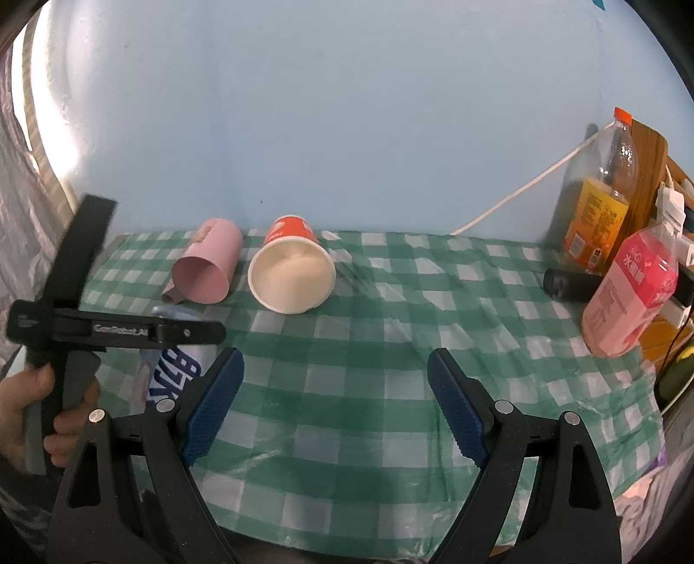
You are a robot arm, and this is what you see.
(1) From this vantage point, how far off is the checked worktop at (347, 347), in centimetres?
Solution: ~24.7 cm.
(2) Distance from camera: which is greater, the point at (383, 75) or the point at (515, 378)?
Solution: The point at (383, 75).
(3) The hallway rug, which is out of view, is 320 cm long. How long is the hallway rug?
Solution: The hallway rug is 320 cm long.
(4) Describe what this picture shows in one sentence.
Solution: A gripper's two jaws reach over a table with a green and white checked cloth holding cups and bottles, while a hand at the left holds a black device.
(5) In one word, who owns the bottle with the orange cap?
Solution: Unknown
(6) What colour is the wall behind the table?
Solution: The wall is light blue.
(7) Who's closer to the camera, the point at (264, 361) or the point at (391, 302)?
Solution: The point at (264, 361).
